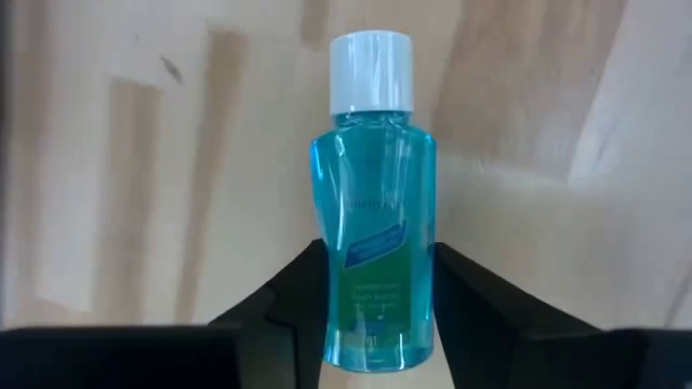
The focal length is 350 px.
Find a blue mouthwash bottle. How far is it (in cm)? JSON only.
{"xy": [372, 249], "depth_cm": 8.6}
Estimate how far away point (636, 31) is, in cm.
10.2
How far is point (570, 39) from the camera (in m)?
0.106
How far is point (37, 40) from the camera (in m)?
0.151
